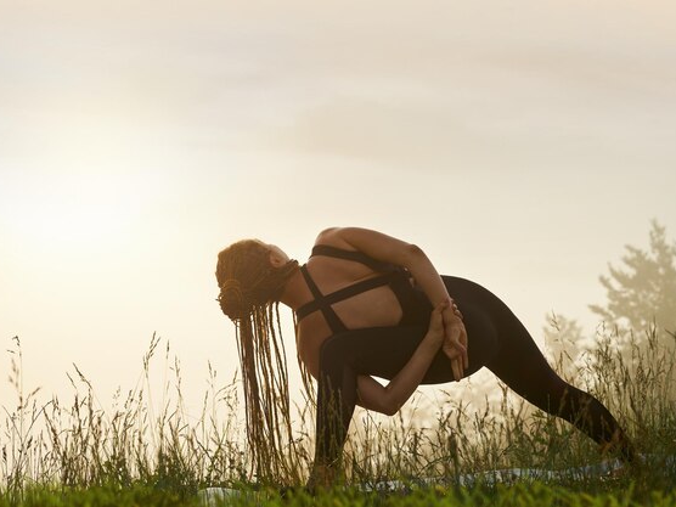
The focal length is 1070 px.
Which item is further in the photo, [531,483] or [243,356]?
[243,356]

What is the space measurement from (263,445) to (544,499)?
2.04 meters

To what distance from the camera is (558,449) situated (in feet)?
21.2

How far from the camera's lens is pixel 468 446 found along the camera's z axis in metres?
7.12

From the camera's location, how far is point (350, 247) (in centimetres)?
658

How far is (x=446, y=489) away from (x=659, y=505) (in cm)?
140

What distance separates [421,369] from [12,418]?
2.85 meters

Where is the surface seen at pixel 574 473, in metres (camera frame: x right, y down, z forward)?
(1.38, 1.29, 6.25)

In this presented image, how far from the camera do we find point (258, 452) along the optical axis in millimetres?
6838

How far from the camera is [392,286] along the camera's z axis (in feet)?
21.5

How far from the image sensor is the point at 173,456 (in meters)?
6.90

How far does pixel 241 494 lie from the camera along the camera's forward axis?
565 cm

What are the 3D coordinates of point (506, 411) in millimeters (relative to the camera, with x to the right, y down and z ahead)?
(1102, 1034, 6990)

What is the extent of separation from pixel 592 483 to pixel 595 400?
1.00 metres

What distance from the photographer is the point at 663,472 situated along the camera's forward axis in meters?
5.94

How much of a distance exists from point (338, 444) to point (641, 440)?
5.82ft

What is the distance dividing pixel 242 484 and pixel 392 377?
3.69ft

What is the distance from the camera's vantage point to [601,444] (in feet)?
22.2

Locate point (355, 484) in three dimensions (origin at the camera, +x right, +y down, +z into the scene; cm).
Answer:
(10, 127, 588)

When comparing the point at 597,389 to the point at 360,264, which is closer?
the point at 360,264
